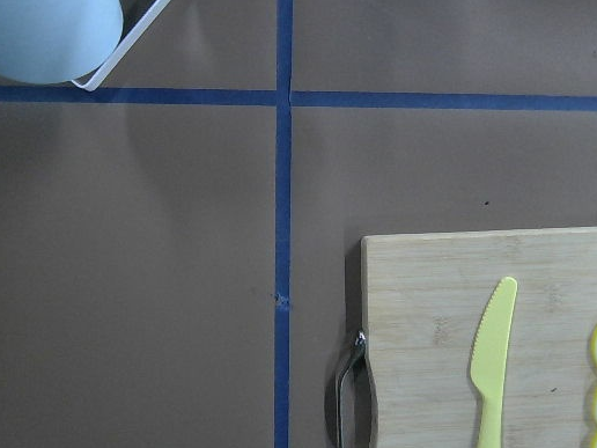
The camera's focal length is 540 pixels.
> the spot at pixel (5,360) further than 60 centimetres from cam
nope
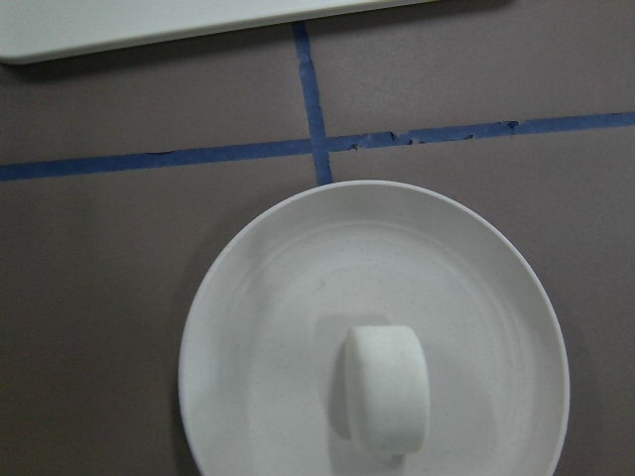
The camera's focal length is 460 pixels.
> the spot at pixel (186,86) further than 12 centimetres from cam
yep
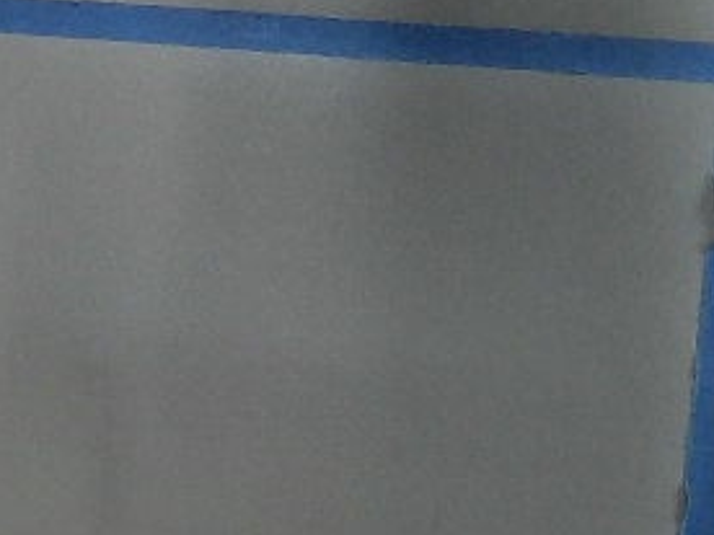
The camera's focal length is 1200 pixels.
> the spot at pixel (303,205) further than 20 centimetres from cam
yep
